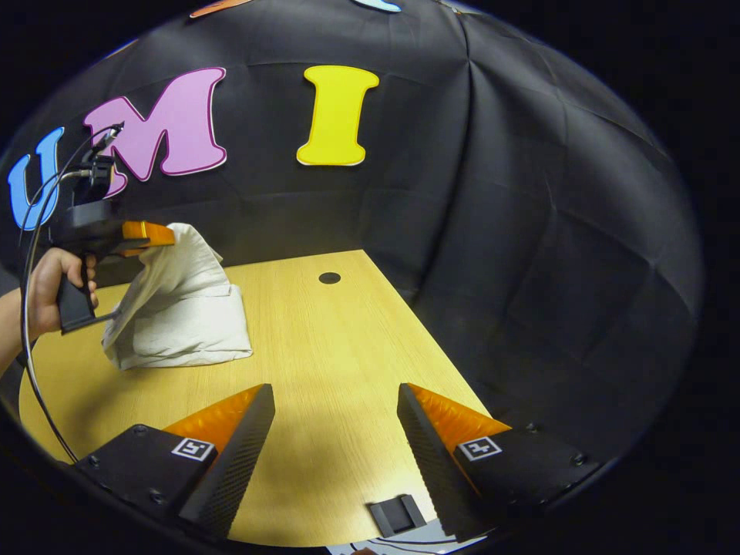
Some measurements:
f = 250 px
Hey, which is nearer the camera, point [243, 198] or the wooden table seen at [319, 401]?
A) the wooden table seen at [319, 401] B) point [243, 198]
A
I'm trying to figure out if point [386, 434] or point [276, 240] is closer to the camera. Which?
A) point [276, 240] B) point [386, 434]
B
Estimate how far from the lens point [277, 155] is.
A) 471 mm B) 947 mm C) 1904 mm
A
Okay, point [408, 211] versus point [245, 323]: which one's closer to the camera?
A) point [245, 323] B) point [408, 211]
A
What's the range from the camera to point [159, 398]?
A) 147 mm B) 249 mm C) 87 mm
B
The wooden table seen at [319, 401] from point [408, 211], distance?
A) 296 mm B) 625 mm
B
Point [277, 155] and point [245, 323]: distance?
A) 428 mm B) 209 mm
A
How far apart, point to point, are point [159, 398] and point [386, 434]?
A) 379 mm B) 715 mm
A
